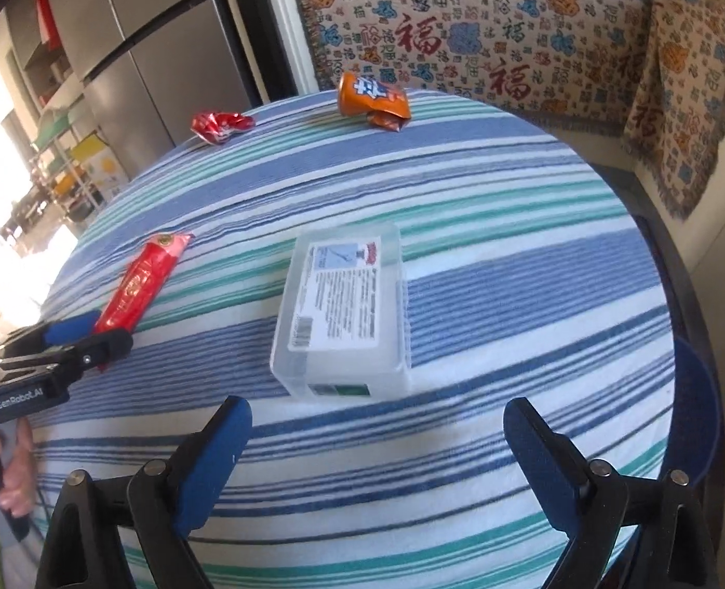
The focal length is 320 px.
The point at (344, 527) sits 11 cm from the camera.
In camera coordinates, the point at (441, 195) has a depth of 22 cm.
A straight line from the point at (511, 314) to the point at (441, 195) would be 11 cm long.
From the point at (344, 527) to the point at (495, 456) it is 7 cm.
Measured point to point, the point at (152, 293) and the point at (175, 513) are 20 cm apart.
